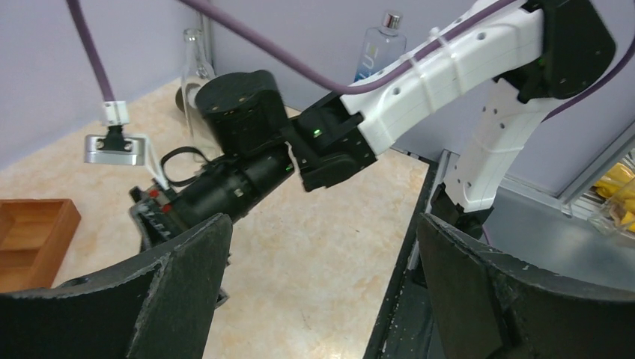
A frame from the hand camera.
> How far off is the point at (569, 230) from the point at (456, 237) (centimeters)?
Close to 77.4 centimeters.
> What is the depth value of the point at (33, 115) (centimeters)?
Around 60.5 centimeters.
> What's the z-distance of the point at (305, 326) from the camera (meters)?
I'd say 0.471 meters.
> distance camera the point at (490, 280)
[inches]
Approximately 3.3 inches.
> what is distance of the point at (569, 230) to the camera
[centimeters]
Somewhere near 70.0 centimeters.
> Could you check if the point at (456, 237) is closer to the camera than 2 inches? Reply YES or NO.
NO
